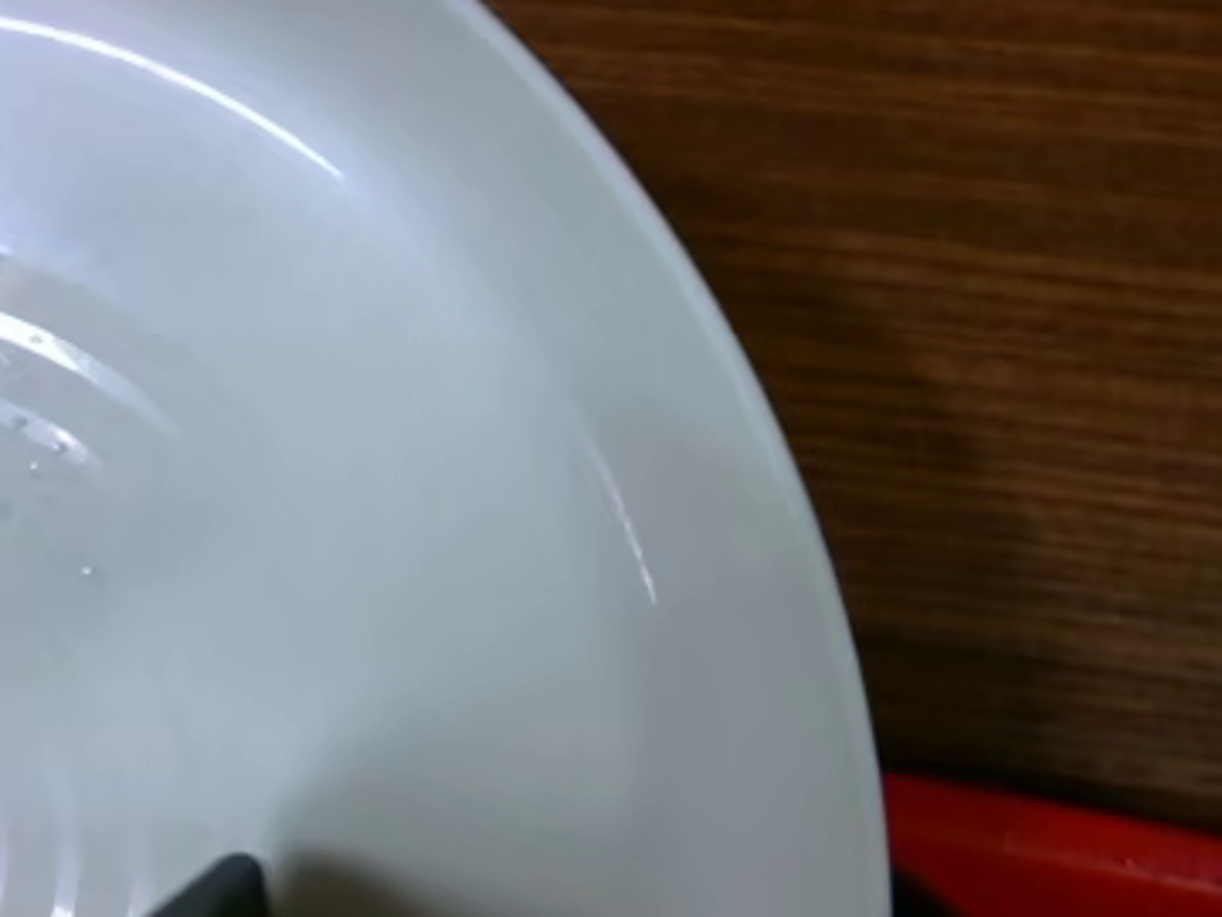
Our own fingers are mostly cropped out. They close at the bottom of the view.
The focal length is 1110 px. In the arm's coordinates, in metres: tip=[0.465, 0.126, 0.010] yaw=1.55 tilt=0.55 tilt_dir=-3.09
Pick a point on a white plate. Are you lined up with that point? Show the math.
White plate: pixel (144, 494)
Going straight down, the gripper lands at: (558, 909)
Gap right in the picture ≈ -0.041 m
Gap up in the picture ≈ 0.037 m
Picture right, in the arm's axes = (cos(yaw), sin(yaw)) = (cos(1.55), sin(1.55)) = (0.021, 1.000)
Picture up, in the arm's axes = (-sin(yaw), cos(yaw)) = (-1.000, 0.021)
Move = gap right × picture right + gap up × picture up = -0.041 × (0.021, 1.000) + 0.037 × (-1.000, 0.021) = (-0.038, -0.040) m
New position = tip + move = (0.465, 0.126) + (-0.038, -0.040) = (0.427, 0.086) m
Length of the move = √((-0.038)² + (-0.040)²) = 0.055 m
Lined up (within 0.02 m)? 0.055 ≥ 0.02, so no
